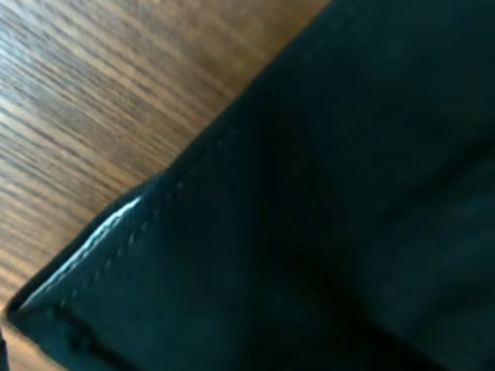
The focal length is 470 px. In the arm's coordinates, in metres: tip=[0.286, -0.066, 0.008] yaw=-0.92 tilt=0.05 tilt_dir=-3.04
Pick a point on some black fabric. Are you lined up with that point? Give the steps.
Black fabric: pixel (409, 192)
Going straight down, the gripper lands at: (183, 301)
Offset right in the picture: about 0.045 m
Offset up in the picture: about 0.030 m
Picture right, in the arm's axes = (cos(yaw), sin(yaw)) = (cos(-0.92), sin(-0.92)) = (0.606, -0.796)
Picture up, in the arm's axes = (-sin(yaw), cos(yaw)) = (0.796, 0.606)
Move = offset right * picture right + offset up * picture up = 0.045 * (0.606, -0.796) + 0.030 * (0.796, 0.606) = (0.051, -0.018) m
Target = tip + move = (0.286, -0.066) + (0.051, -0.018) = (0.337, -0.084) m
Length of the move = sqrt(0.051^2 + (-0.018)^2) = 0.054 m
Lined up (within 0.02 m)? 0.054 >= 0.02, so no
